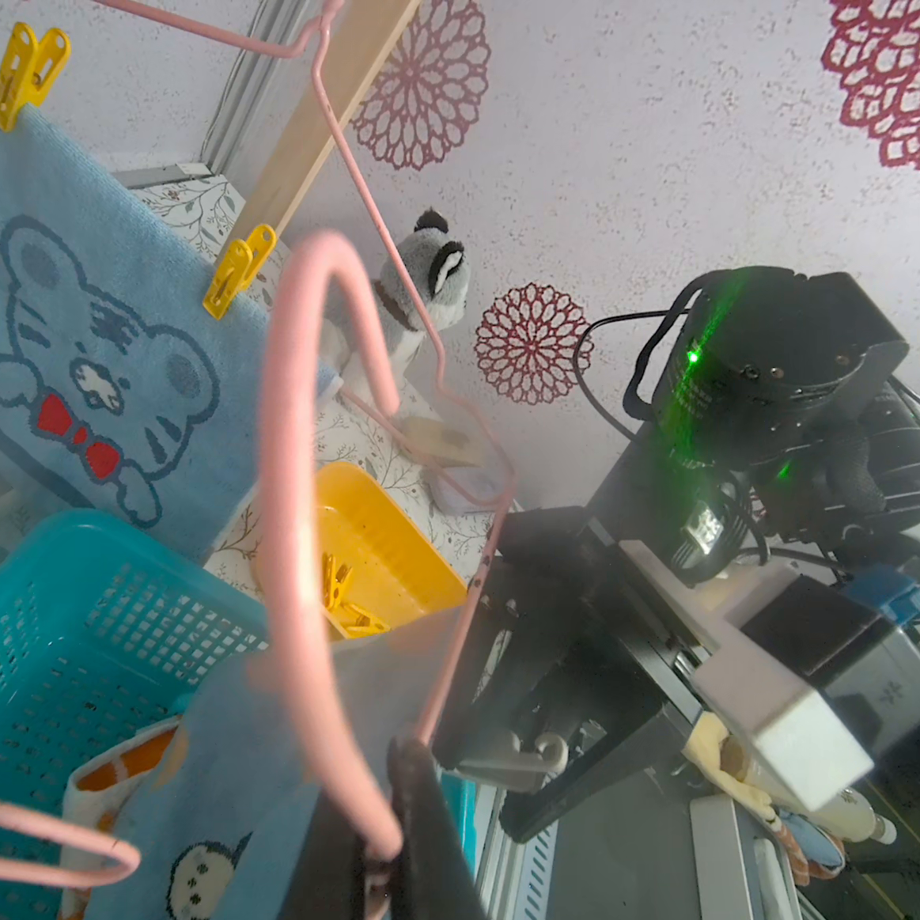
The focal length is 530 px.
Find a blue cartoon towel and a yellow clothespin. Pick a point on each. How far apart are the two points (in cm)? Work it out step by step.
Blue cartoon towel: pixel (78, 367), depth ≈ 35.4 cm
Yellow clothespin: pixel (247, 251), depth ≈ 27.2 cm
Gap in the image plane ≈ 14.1 cm
Depth gap = 35.4 - 27.2 = 8.2 cm
Distance = sqrt(gap in the image plane^2 + depth gap^2) = sqrt(14.1^2 + 8.2^2) = 16.3 cm
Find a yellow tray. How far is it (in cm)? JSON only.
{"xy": [406, 584], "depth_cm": 59.7}
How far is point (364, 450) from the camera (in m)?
0.661
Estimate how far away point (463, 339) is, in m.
0.817
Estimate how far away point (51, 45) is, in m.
0.253
